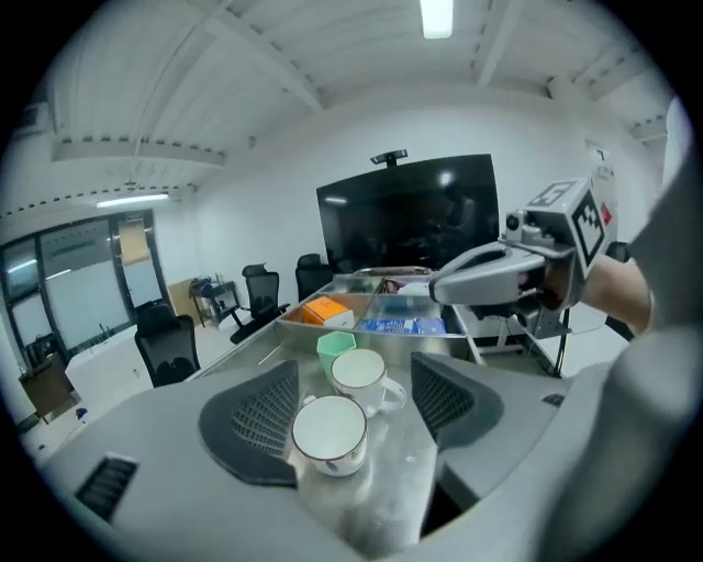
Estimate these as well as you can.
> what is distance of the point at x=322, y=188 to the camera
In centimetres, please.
116.7 cm
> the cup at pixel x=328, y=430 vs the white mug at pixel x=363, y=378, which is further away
the white mug
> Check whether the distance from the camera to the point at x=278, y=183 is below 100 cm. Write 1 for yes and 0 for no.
0
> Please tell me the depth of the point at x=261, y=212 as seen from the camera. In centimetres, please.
189.7 cm
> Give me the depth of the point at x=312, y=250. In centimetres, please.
180.9 cm
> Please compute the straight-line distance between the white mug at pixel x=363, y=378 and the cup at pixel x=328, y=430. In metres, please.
0.076 m
